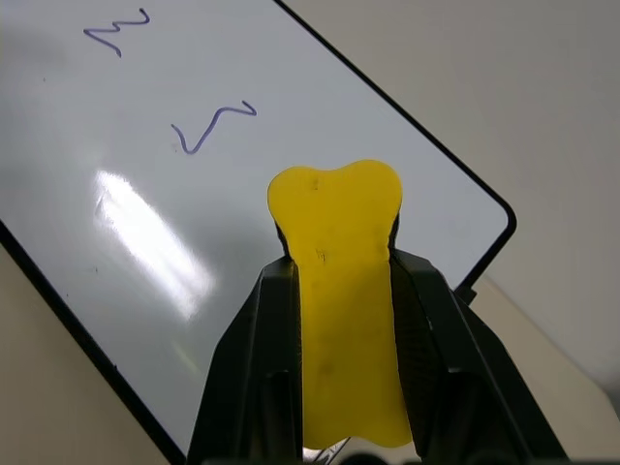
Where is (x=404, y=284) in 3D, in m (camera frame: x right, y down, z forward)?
(0.022, 0.011, 0.085)

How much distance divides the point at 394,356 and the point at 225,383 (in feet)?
0.145

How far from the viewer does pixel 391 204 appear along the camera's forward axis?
100 millimetres

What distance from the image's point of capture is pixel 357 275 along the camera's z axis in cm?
9.7

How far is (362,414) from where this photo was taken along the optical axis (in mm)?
83

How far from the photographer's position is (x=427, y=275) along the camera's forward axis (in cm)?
8.0

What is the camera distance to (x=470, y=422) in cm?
6.3

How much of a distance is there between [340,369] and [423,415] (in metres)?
0.023

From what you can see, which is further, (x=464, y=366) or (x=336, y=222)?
(x=336, y=222)

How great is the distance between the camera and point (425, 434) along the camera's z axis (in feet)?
0.225

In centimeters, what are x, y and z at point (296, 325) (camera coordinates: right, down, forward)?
(-0.2, 1.7, 7.0)

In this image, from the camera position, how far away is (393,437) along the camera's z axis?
0.269ft

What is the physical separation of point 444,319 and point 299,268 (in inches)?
1.49

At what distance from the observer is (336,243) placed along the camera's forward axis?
0.324ft

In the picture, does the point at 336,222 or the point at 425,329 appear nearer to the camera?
the point at 425,329

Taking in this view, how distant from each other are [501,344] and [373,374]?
0.102ft

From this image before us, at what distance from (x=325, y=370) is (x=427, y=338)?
0.091ft

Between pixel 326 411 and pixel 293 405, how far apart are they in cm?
2.2

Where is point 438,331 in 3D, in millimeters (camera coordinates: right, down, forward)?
(23, 17, 66)

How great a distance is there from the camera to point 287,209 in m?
0.100
